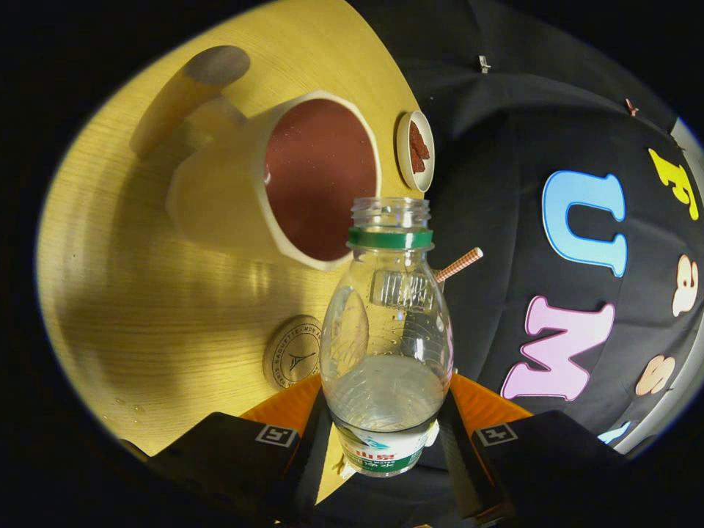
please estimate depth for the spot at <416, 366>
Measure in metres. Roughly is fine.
Depth: 0.08 m.
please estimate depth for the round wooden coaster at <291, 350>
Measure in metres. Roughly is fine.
Depth: 0.23 m.
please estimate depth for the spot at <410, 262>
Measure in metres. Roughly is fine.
Depth: 0.09 m.
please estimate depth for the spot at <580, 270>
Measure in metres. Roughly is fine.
Depth: 0.39 m.
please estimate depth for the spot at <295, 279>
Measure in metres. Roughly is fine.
Depth: 0.25 m.
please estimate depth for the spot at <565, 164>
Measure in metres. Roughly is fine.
Depth: 0.40 m.
